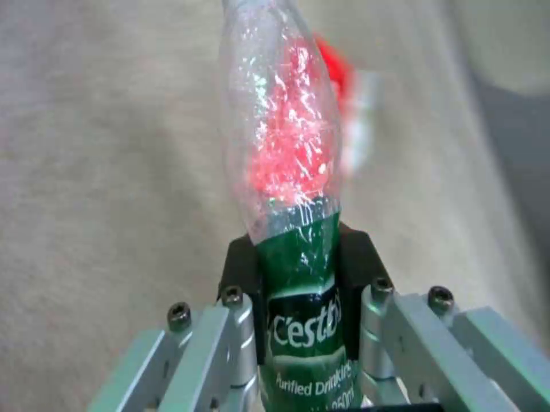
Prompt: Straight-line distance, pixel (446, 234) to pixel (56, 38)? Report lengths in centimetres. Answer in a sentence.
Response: The vector from pixel (446, 234) to pixel (56, 38) has a length of 49 cm.

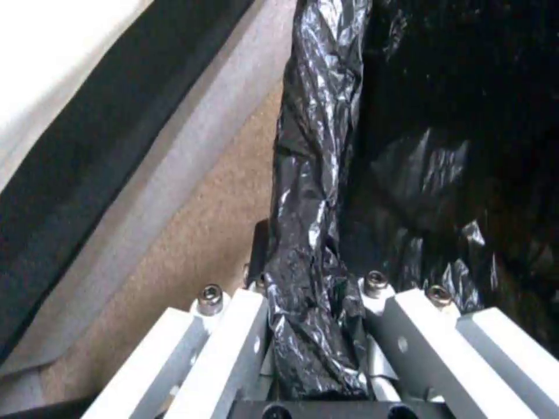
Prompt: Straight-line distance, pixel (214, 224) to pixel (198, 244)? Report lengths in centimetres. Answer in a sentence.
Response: The vector from pixel (214, 224) to pixel (198, 244) has a length of 4 cm.

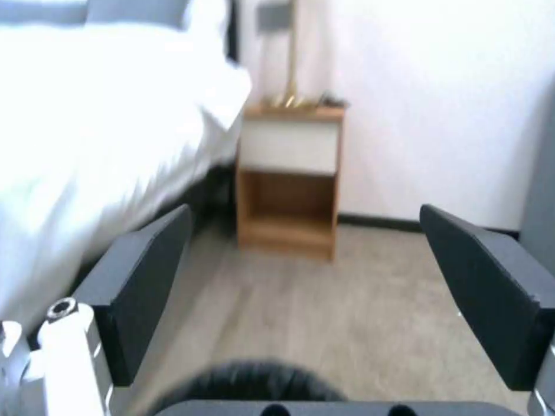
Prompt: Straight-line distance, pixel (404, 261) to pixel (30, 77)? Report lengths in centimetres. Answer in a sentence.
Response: The vector from pixel (404, 261) to pixel (30, 77) has a length of 119 cm.

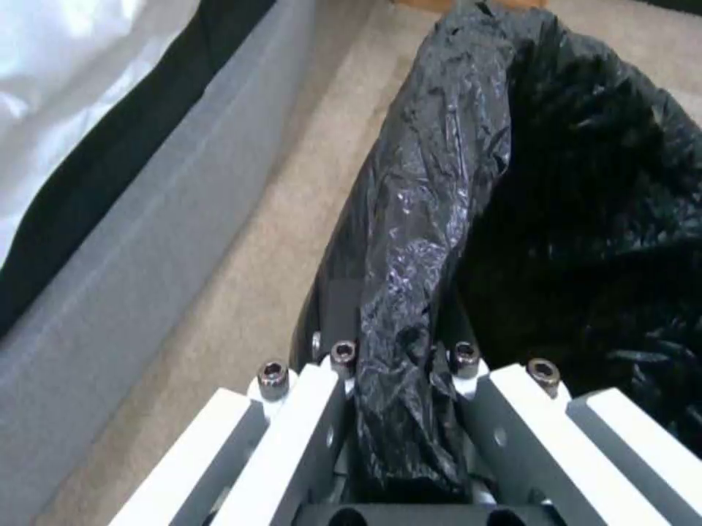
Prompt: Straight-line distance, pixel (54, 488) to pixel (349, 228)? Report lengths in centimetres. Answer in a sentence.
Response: The vector from pixel (54, 488) to pixel (349, 228) has a length of 50 cm.

